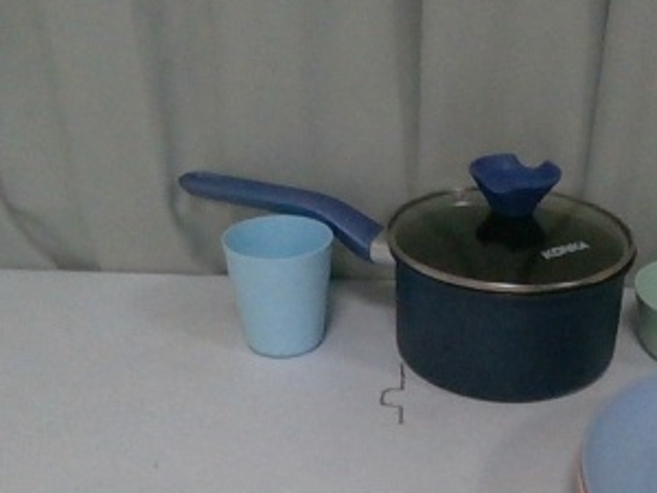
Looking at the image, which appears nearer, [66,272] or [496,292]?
[496,292]

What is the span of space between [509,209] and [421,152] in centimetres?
10.5

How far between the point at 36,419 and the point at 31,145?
229 mm

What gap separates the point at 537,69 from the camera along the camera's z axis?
0.62 metres

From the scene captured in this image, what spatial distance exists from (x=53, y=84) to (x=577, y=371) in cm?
42.3

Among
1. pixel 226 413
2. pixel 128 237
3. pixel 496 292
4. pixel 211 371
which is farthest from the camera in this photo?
pixel 128 237

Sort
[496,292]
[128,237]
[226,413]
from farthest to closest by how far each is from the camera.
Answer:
[128,237], [226,413], [496,292]

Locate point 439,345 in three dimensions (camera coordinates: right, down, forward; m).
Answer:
(0.073, 0.065, 0.567)

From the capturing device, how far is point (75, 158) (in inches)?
27.14

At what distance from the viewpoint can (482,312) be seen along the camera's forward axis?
53.3 centimetres

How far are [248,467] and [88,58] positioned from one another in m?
0.32

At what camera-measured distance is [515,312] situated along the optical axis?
0.53 meters

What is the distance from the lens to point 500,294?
523mm

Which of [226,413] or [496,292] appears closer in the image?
[496,292]

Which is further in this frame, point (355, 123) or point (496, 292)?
point (355, 123)

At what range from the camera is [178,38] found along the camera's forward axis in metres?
0.64

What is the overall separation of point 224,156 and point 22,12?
0.17m

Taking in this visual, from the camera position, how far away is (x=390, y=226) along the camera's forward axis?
0.61 meters

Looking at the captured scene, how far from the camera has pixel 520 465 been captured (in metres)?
0.50

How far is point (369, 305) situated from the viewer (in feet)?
2.29

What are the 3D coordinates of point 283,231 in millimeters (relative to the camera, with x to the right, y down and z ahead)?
(-31, -10, 642)

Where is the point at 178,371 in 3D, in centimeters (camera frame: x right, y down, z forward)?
(-10.3, 8.8, 61.8)

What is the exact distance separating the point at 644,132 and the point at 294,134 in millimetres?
255
